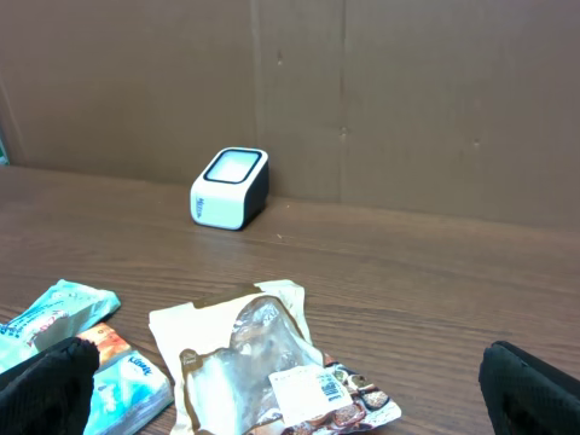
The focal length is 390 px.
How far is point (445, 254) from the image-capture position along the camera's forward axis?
49.6cm

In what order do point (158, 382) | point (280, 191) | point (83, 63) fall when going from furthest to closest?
point (83, 63)
point (280, 191)
point (158, 382)

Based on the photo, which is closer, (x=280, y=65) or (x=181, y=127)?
(x=280, y=65)

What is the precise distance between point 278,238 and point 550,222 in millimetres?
391

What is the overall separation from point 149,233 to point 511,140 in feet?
1.728

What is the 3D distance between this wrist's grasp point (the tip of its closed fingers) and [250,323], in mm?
257

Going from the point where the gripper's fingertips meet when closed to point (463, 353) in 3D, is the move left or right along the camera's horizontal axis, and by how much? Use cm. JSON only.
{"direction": "right", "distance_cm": 15.2}

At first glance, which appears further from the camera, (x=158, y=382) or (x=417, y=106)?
(x=417, y=106)

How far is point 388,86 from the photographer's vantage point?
559 mm

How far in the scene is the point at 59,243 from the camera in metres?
0.553

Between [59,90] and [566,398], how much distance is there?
0.967 m

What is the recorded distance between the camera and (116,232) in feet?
1.902

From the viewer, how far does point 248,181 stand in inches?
22.18

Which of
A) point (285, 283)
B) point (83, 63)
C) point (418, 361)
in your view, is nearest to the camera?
point (418, 361)

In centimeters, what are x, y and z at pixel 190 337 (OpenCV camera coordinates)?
(-8.6, 10.4, 34.0)

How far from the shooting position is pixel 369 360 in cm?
33.8

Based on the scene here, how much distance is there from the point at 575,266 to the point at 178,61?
66.0 cm

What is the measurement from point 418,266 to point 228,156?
32.9 centimetres

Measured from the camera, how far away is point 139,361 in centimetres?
30.7

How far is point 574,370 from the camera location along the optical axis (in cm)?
32.0

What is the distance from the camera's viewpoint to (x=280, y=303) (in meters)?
0.374

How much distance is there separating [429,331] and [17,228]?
0.601 meters

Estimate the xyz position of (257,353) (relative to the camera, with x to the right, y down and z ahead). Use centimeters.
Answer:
(-2.5, 10.9, 31.5)

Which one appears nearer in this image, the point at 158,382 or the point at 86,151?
the point at 158,382

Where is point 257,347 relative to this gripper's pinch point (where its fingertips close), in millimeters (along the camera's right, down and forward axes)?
(-27, 72, 226)

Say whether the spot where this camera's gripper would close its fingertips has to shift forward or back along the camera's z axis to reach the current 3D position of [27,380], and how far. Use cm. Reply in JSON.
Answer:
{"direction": "back", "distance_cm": 2.2}

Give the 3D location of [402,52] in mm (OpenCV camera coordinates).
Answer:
(156, -227, 534)
